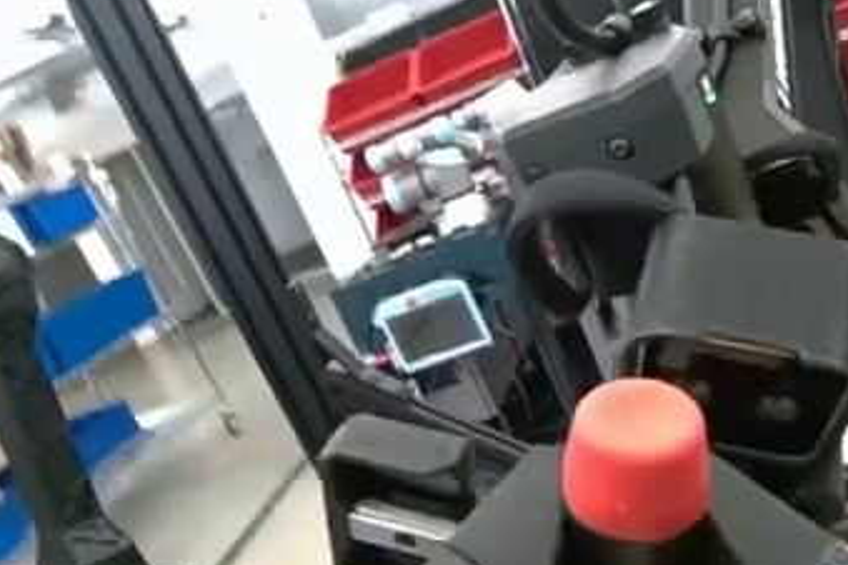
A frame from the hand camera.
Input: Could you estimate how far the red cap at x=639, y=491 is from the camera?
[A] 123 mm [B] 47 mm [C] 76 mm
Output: C
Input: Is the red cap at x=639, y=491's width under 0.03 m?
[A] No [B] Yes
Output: B
